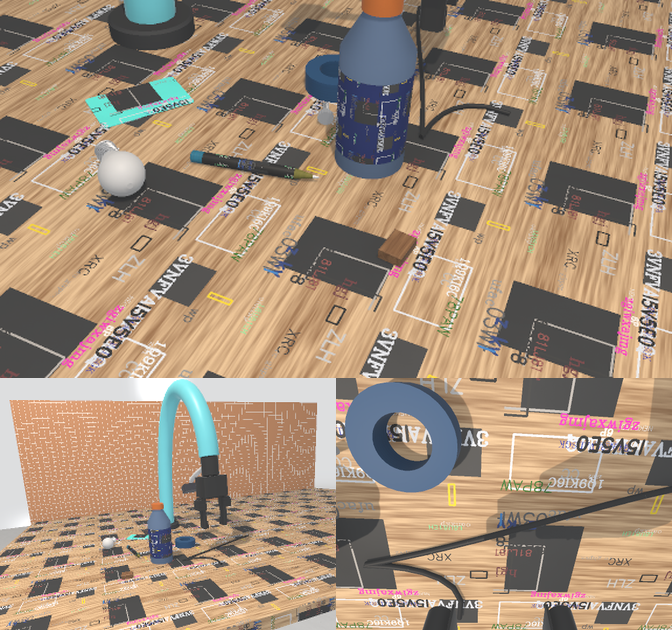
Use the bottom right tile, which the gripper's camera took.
So how far away from us is the surface at column 630, row 453 in this picture? In millimetres, please. Answer: 158 mm
Determine the distance from the surface at column 650, row 512 to the surface at column 599, row 580. In millimetres, please. Answer: 74 mm
the depth at the surface at column 650, row 512? In millimetres, please. Answer: 179 mm
